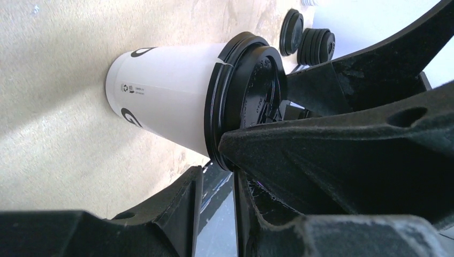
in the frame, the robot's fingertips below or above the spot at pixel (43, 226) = above
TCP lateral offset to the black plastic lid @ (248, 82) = 0.017 m to the right
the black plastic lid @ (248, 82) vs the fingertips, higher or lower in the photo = higher
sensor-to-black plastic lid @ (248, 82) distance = 0.121 m
